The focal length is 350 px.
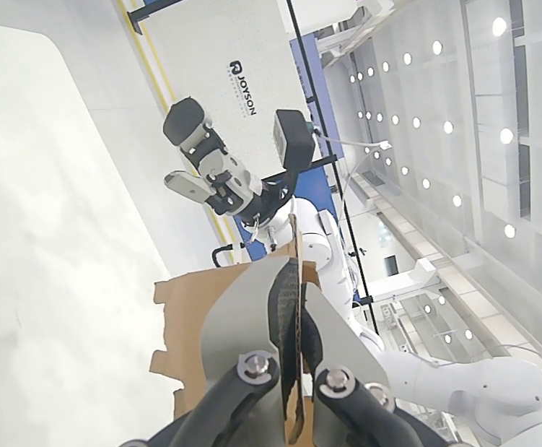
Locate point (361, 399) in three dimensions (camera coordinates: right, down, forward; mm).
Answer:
(21, 41, 75)

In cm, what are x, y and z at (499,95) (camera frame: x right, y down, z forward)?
(317.5, -180.0, 485.7)

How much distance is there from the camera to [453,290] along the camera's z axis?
5751mm

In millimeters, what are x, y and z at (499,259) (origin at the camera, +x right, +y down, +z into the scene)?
(3762, 546, 5349)

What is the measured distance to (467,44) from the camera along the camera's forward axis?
521.1 cm

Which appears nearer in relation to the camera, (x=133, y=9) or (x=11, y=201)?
(x=11, y=201)

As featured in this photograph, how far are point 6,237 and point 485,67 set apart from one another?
6.099 meters

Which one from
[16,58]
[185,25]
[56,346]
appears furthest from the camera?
[185,25]

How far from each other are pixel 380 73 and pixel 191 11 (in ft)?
17.920

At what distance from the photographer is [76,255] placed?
1.527 feet

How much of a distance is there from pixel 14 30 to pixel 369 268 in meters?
6.798

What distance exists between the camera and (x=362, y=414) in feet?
0.233

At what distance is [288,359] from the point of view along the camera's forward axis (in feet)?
0.352

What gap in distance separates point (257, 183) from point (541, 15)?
5184 millimetres

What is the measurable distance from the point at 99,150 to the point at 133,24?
271.3cm

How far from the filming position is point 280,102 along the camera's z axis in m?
2.942

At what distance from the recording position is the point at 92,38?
7.020ft

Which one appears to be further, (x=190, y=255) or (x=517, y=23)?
(x=517, y=23)

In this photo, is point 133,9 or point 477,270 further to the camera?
point 477,270

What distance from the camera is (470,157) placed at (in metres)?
5.531

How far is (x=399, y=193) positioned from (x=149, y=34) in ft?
19.663

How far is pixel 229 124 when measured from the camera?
302.2 cm

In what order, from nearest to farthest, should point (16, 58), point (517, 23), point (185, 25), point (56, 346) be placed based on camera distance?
point (56, 346) → point (16, 58) → point (185, 25) → point (517, 23)
